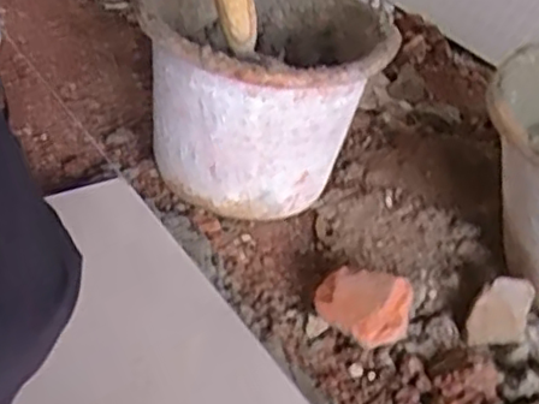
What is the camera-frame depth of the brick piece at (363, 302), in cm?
68.3
